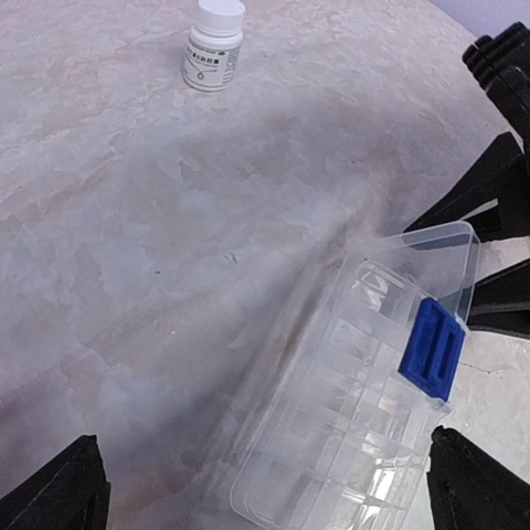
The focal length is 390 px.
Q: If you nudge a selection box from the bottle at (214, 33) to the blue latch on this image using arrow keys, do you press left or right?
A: Right
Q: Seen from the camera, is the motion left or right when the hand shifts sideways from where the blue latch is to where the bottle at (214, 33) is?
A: Left
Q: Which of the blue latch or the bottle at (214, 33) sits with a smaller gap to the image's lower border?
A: The blue latch
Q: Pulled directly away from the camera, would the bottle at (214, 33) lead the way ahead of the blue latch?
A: Yes
